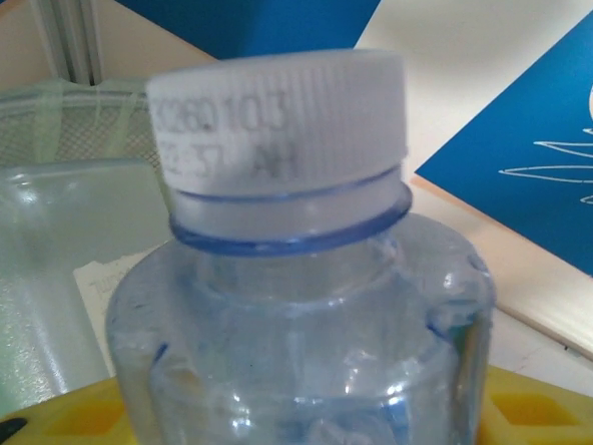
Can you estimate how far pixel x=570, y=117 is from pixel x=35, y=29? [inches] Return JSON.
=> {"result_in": 20}
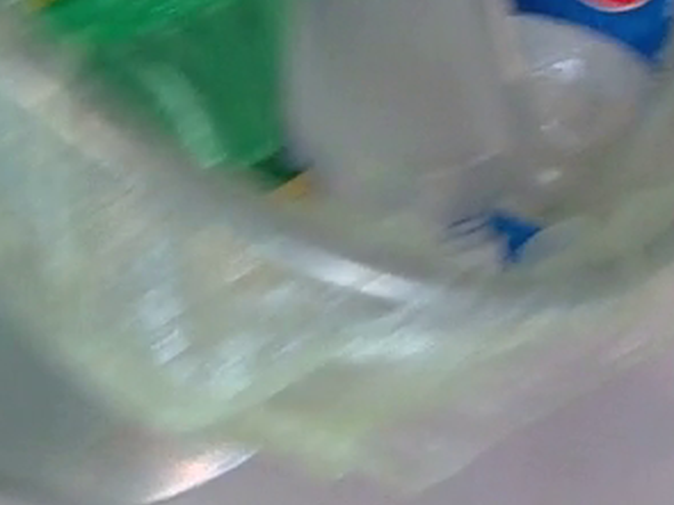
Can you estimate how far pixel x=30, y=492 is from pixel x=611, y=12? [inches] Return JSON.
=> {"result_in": 12}
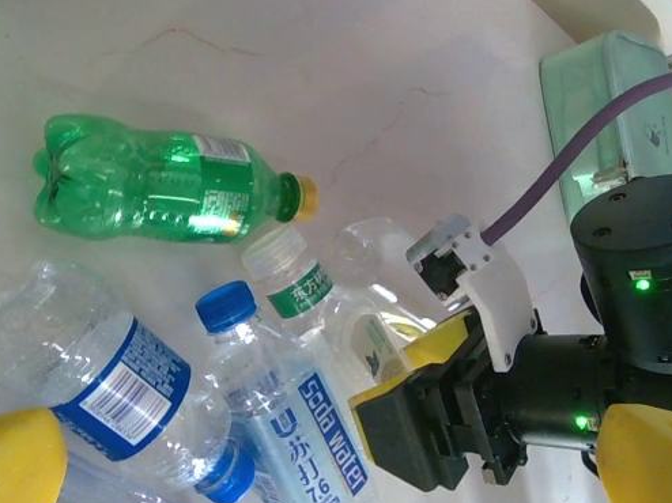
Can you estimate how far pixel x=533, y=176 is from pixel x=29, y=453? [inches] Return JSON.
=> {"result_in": 25}
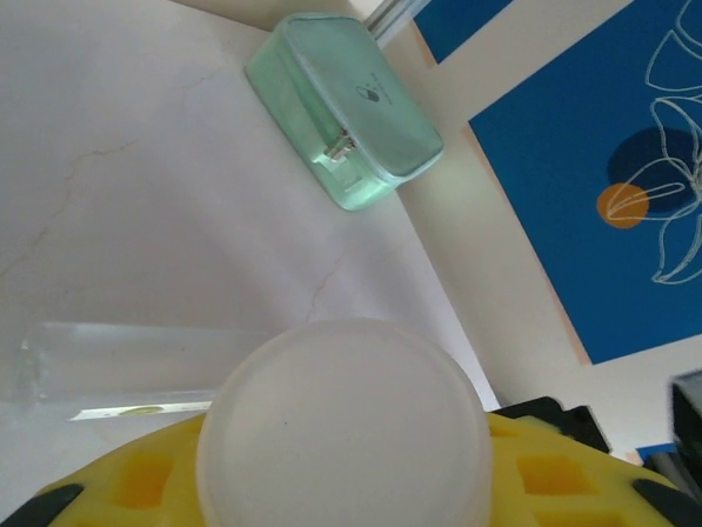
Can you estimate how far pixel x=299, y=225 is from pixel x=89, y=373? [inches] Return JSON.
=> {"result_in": 12}
